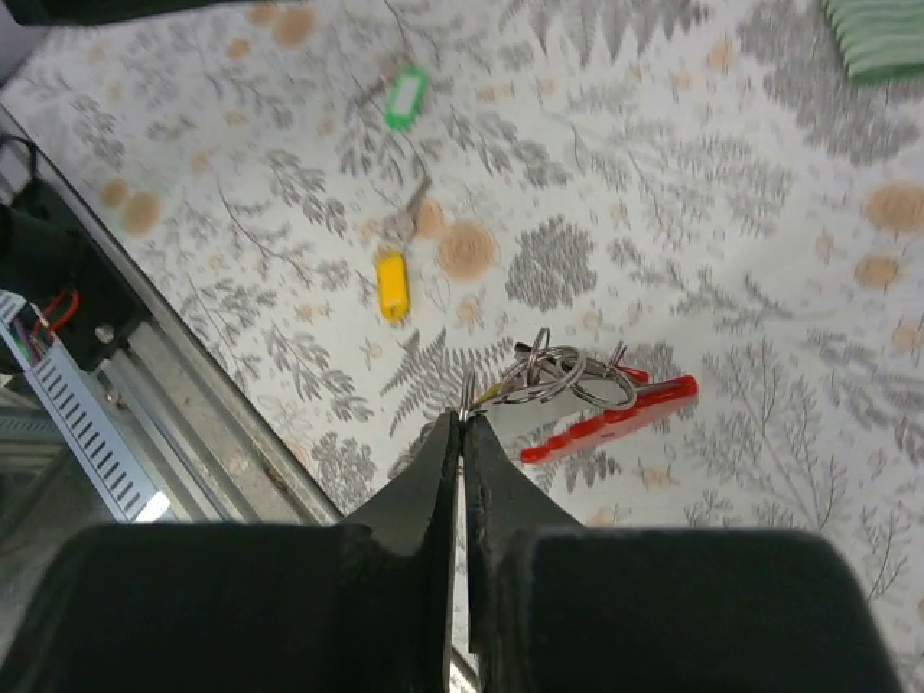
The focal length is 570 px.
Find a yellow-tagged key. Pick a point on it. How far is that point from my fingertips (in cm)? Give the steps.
Where the fingertips would meet: pixel (464, 423), depth ≈ 14.9 cm
Yellow-tagged key: pixel (390, 266), depth ≈ 38.6 cm
Forward = object depth - fingertip depth = 38.6 - 14.9 = 23.7 cm
Right of the fingertips ≈ -5.1 cm
Down from the fingertips ≈ -7.8 cm
Straight-line distance = √(forward² + right² + down²) = √(23.7² + (-5.1)² + (-7.8)²) = 25.5 cm
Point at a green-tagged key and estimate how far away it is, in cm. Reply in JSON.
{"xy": [406, 97], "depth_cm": 41.6}
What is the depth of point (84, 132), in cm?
51.2
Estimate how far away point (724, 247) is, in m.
0.333
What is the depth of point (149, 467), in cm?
41.5
